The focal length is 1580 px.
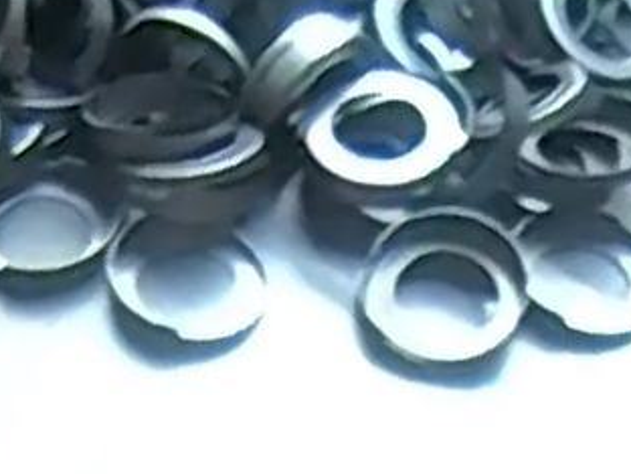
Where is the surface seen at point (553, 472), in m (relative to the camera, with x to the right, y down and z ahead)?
(0.075, 0.075, 0.508)

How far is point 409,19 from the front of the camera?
0.59 metres

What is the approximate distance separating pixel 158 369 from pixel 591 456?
0.14 metres

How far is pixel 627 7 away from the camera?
0.62 metres

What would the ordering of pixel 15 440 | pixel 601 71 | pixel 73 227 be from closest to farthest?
pixel 15 440, pixel 73 227, pixel 601 71

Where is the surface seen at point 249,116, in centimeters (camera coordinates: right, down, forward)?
(-2.3, -4.2, 55.0)

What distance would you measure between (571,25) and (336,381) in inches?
7.30

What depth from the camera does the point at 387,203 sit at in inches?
21.97

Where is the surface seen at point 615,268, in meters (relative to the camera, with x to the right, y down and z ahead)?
(0.106, 0.011, 0.564)

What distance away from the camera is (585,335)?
1.774 ft

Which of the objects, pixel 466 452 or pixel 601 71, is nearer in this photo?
pixel 466 452

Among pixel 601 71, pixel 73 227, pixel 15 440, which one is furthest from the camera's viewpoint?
pixel 601 71

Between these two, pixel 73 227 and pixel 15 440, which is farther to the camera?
pixel 73 227

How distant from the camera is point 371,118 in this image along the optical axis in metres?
0.59

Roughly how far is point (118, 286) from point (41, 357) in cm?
3.6

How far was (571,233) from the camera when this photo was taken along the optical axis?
0.57 metres

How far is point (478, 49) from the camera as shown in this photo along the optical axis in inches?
22.71

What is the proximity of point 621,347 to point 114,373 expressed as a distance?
17.1 centimetres

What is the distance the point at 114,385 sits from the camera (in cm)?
50.4

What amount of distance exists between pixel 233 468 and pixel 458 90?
0.554ft

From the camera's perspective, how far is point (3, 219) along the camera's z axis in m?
0.54

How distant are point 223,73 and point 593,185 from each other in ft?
0.46
